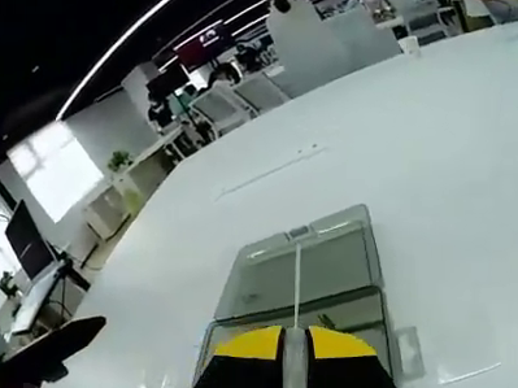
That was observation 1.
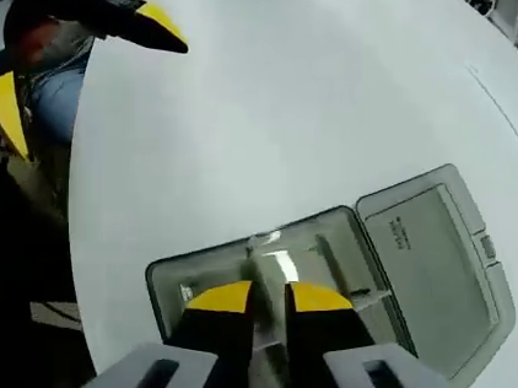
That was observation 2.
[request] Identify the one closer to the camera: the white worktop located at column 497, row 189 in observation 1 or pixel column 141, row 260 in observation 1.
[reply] The white worktop located at column 497, row 189 in observation 1
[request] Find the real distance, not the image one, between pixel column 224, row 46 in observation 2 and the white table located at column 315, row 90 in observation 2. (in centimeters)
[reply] 12.4 cm
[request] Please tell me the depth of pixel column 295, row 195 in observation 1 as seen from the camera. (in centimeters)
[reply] 44.8 cm
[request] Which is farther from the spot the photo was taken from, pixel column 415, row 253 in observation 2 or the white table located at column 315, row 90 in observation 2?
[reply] The white table located at column 315, row 90 in observation 2
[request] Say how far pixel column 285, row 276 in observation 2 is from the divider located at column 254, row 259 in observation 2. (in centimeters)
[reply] 2.3 cm
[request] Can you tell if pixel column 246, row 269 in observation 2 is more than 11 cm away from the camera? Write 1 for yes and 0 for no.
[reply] 1
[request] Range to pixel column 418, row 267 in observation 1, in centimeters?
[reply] 21.3 cm
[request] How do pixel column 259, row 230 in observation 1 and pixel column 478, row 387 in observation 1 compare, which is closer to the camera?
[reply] Pixel column 478, row 387 in observation 1
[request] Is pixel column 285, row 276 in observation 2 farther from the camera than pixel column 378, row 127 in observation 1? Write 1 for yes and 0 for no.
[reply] 0
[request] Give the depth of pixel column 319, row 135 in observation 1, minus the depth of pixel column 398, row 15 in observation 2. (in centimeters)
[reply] 24.7 cm
